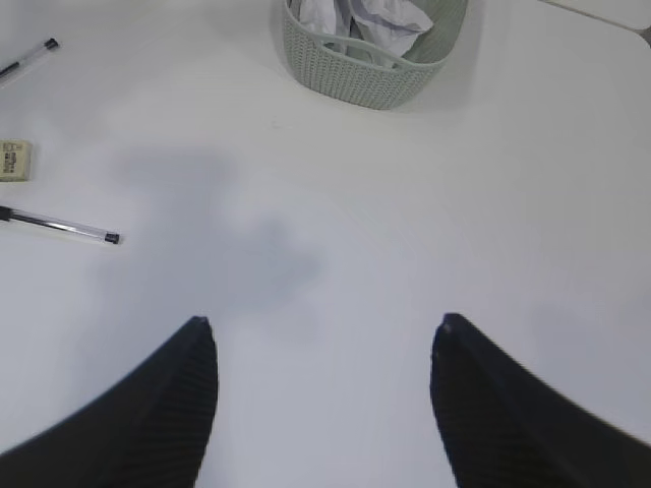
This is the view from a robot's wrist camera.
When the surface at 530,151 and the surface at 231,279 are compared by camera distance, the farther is the surface at 530,151.
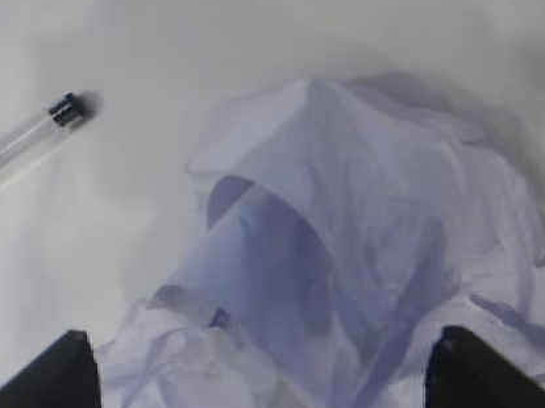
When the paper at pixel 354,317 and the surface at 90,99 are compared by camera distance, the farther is the surface at 90,99.
